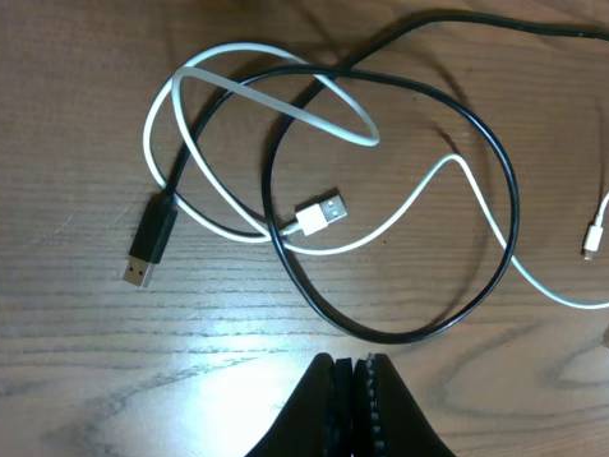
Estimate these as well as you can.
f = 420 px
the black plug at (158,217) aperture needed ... 1.5 centimetres
